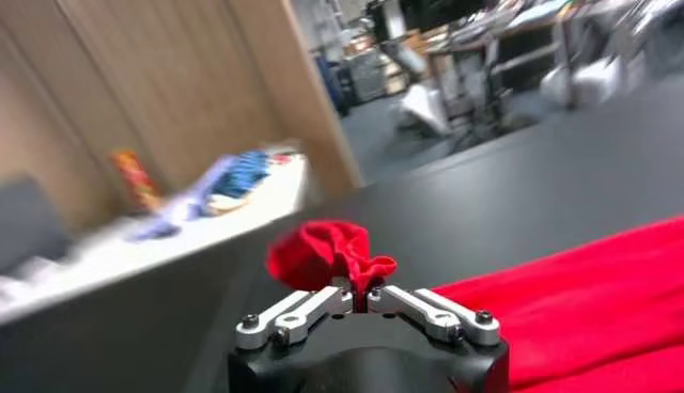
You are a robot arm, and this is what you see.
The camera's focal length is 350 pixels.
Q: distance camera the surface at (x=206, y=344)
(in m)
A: 0.384m.
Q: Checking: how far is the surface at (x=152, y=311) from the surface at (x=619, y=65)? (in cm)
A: The distance is about 192.0cm.
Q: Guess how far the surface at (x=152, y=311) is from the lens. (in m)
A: About 0.505m from the camera.
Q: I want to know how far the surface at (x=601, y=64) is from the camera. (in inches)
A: Depth: 94.7in.
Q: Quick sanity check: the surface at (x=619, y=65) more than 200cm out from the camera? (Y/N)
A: N.
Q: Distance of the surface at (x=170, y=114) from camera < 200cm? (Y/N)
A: Y.
